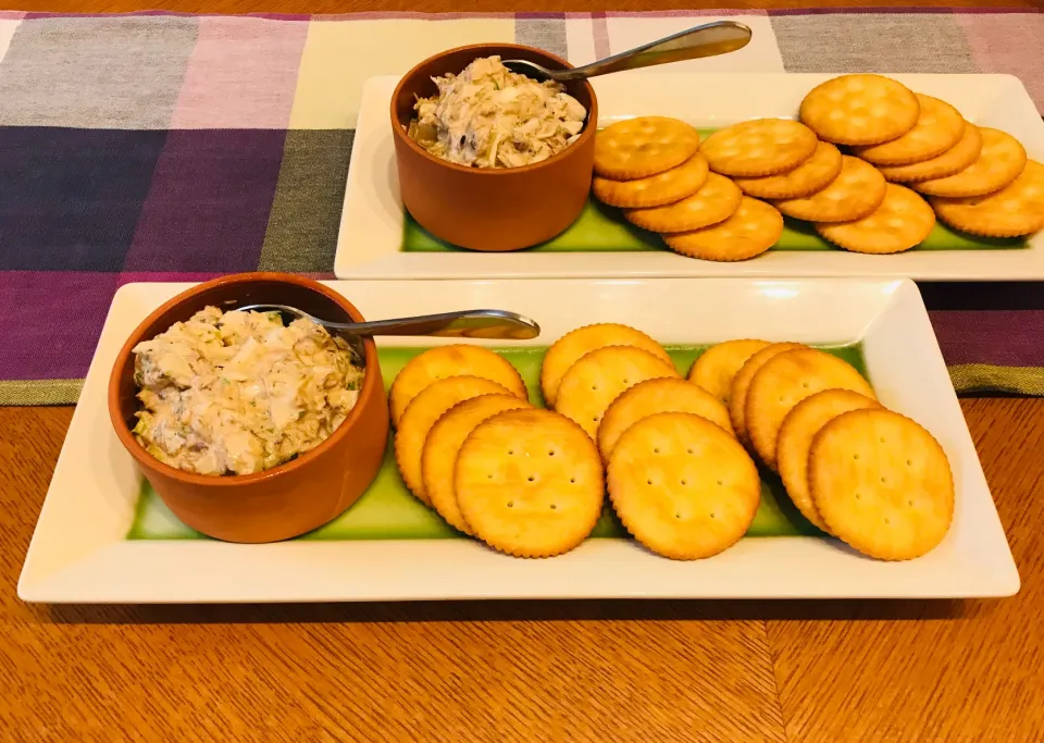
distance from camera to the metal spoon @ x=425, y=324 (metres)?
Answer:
It's about 0.37 metres away.
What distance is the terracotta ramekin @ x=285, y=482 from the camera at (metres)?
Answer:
0.33 metres.
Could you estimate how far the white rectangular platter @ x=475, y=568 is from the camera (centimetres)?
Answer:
34 centimetres.
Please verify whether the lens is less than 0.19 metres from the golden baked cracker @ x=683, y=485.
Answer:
no
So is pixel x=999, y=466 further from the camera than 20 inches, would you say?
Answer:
no
